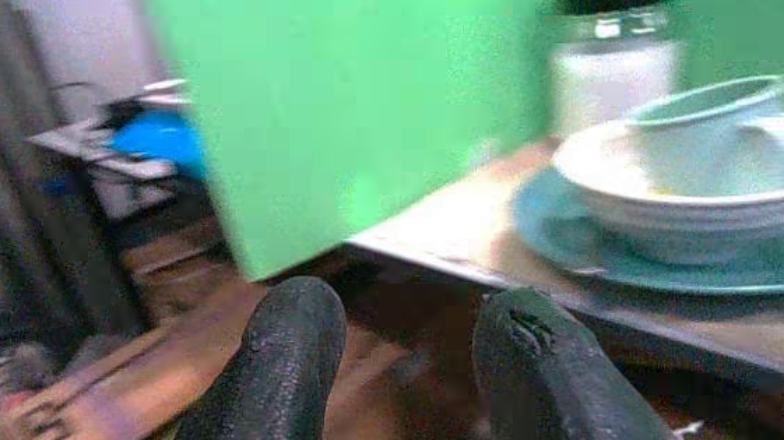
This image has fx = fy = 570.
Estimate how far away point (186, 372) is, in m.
0.64
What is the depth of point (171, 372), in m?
0.64
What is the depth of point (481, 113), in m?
0.52
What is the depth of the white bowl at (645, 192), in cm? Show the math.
Physical size ≈ 12.5 cm
Edge pixels: (553, 160), (769, 237)
Size in pixels = √((769 − 553)² + (237 − 160)²) = 229 px
Distance from the camera = focal length × physical size / size in pixels = 570 × 12.5 / 229 = 31.1 cm
